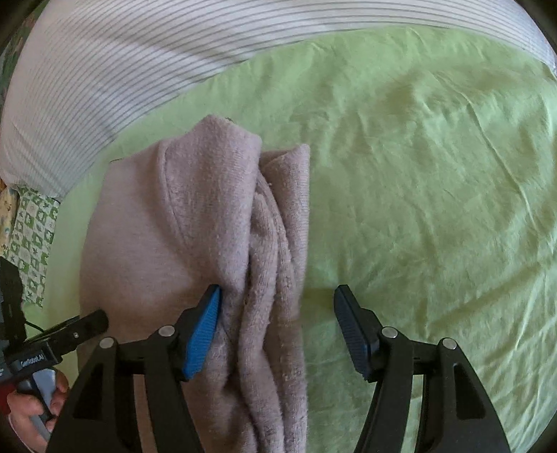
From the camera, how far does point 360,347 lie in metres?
0.070

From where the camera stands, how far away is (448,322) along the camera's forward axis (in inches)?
3.21

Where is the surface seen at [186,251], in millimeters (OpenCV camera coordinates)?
(-56, 15, 126)

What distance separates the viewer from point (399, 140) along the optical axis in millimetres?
131

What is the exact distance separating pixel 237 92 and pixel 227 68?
0.054 m

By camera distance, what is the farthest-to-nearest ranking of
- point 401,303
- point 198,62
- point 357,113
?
point 198,62 > point 357,113 > point 401,303

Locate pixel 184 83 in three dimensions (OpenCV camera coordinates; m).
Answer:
(-0.126, -0.194, 0.231)

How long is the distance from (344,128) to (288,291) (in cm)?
12.9

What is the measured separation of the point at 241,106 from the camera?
0.213 meters

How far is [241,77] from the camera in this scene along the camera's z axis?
0.212 m

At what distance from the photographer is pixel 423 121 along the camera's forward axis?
128 millimetres

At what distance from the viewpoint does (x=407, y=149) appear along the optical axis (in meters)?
0.126

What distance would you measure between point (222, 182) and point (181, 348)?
0.089m

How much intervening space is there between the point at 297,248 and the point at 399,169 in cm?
8.3

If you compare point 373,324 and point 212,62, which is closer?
point 373,324

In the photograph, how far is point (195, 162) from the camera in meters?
0.132

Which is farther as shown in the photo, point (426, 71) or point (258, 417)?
point (426, 71)

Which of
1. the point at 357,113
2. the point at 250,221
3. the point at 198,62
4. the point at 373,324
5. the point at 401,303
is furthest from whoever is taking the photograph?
the point at 198,62

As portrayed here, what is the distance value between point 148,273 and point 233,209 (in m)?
0.078

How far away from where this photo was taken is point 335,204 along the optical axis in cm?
13.3

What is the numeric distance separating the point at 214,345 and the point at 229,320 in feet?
0.051

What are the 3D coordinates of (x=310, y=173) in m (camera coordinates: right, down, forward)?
(0.023, -0.037, 0.152)

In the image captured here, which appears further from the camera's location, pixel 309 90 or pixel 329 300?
pixel 309 90
